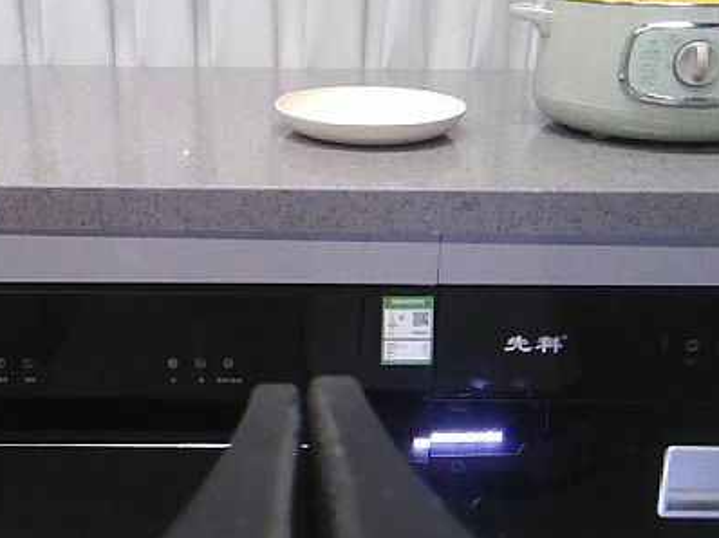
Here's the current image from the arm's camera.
- What distance separates the surface at (510, 64) from the camera, in inches?
- ~52.2 in
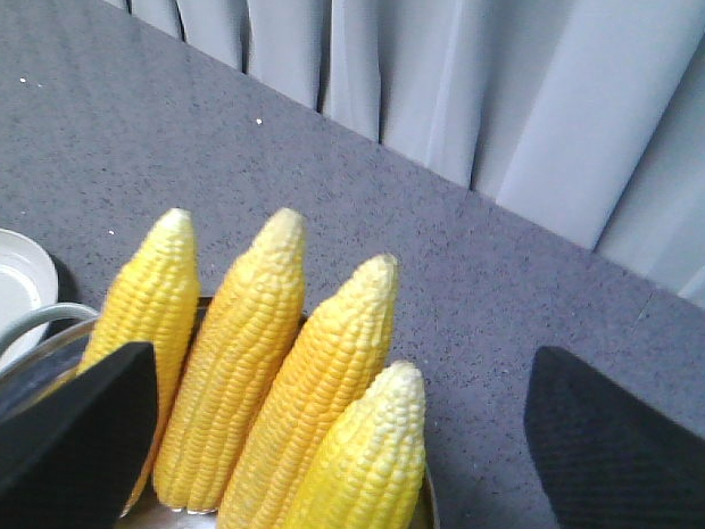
- What distance separates the surface at (679, 468) from the camera, in inches?
- ~3.0 in
